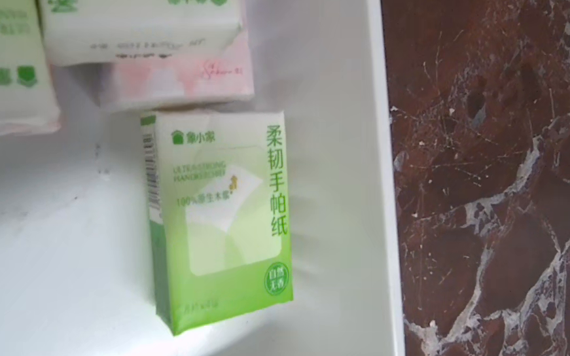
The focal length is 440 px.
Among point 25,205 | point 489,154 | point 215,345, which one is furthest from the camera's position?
point 489,154

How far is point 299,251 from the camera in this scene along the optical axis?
0.648 feet

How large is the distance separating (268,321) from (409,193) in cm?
10.9

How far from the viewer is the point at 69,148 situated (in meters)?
0.151

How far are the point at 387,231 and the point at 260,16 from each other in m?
0.095

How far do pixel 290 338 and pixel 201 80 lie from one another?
0.119 metres

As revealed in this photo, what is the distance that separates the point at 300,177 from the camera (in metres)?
0.187

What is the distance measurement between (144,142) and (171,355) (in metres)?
0.085

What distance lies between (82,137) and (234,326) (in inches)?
3.97

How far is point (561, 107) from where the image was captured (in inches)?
13.41

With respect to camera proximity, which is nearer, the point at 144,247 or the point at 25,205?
the point at 25,205

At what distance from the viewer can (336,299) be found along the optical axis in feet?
0.602

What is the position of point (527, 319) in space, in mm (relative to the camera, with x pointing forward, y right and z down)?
(334, 171, 96)

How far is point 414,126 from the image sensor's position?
0.847ft

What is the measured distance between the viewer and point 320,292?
190 millimetres

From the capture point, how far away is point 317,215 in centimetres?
18.3

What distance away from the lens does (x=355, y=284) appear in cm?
17.2

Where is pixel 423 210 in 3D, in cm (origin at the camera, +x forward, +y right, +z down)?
(26.6, 7.8, 1.8)

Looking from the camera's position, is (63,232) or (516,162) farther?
(516,162)

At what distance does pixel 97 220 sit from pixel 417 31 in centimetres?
19.3

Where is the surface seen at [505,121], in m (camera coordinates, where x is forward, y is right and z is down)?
(0.305, 0.139, -0.033)

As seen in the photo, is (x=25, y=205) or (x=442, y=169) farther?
(x=442, y=169)

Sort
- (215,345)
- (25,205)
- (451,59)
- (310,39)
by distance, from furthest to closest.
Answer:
(451,59) > (215,345) > (310,39) > (25,205)
